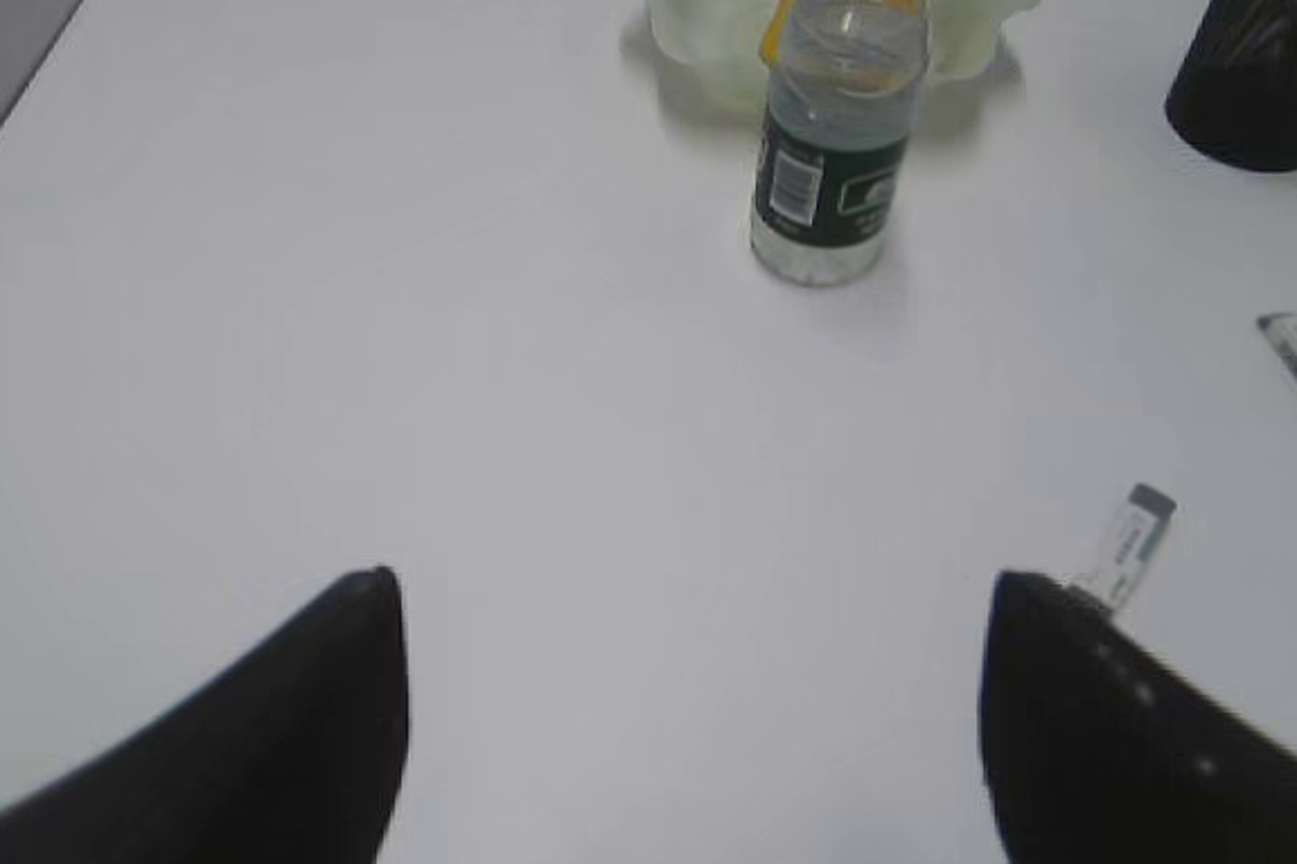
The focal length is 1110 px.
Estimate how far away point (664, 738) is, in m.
0.347
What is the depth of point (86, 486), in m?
0.400
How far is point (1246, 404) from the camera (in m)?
0.442
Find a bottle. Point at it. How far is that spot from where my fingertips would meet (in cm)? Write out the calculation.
Where the fingertips would meet: pixel (690, 680), depth ≈ 12.0 cm
Bottle: pixel (849, 37), depth ≈ 39.6 cm
Ahead = object depth − fingertip depth = 39.6 − 12.0 = 27.6 cm
Right of the fingertips ≈ 6.3 cm
Down from the fingertips ≈ -14.8 cm
Total distance = √(ahead² + right² + down²) = √(27.6² + 6.3² + (-14.8)²) = 31.9 cm
